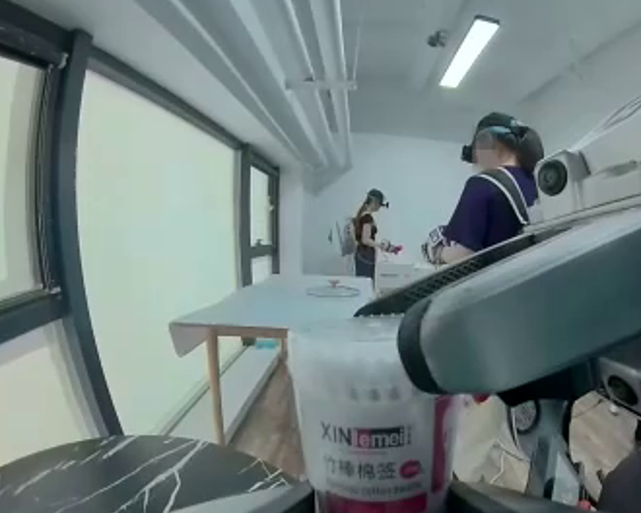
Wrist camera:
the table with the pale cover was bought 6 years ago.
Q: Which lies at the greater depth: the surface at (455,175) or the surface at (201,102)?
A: The surface at (455,175)
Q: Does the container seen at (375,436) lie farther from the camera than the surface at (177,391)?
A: No
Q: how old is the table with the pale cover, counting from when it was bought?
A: it was bought 6 years ago.
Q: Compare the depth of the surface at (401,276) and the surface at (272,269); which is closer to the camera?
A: The surface at (401,276)
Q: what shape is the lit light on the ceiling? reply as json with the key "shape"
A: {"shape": "rectangle"}
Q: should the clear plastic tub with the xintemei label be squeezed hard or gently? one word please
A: gently
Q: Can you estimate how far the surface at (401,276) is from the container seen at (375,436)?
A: 2.7 meters
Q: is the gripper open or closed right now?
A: partly open, around a tub
